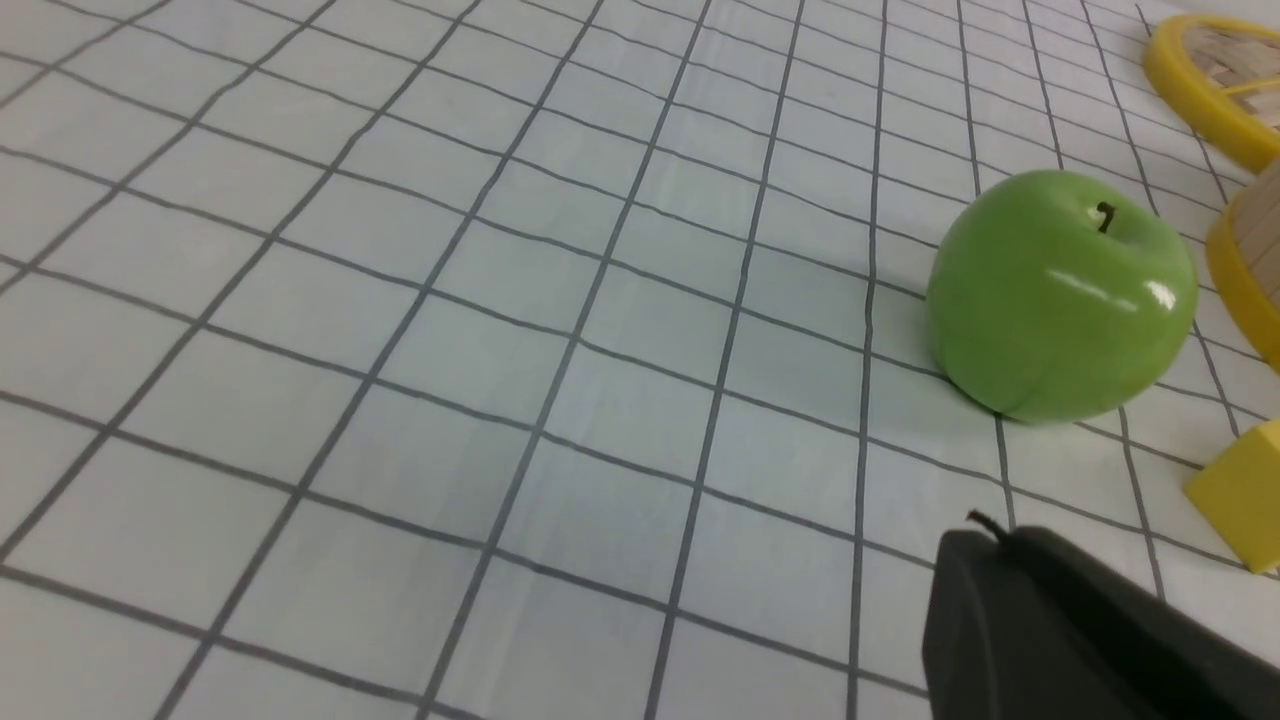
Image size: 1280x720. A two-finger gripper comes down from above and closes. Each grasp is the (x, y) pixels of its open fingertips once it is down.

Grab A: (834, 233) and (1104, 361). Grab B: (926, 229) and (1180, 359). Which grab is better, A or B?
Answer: B

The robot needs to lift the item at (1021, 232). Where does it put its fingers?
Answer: [[929, 223], [1178, 390]]

